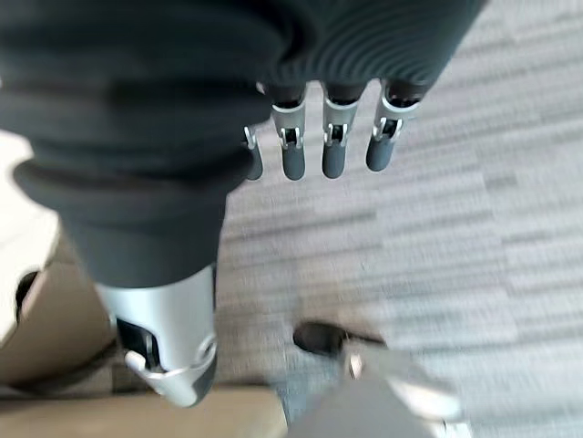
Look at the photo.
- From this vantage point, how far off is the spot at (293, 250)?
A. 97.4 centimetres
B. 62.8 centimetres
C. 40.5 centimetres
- B
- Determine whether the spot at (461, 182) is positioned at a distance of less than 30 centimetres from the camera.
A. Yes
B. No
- B
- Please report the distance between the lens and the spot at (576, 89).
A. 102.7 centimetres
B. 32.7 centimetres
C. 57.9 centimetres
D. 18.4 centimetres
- C
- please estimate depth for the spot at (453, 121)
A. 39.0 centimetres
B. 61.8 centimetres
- B
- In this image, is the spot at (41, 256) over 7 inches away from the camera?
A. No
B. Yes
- B
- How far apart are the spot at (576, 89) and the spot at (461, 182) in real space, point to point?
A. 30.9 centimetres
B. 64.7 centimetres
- A
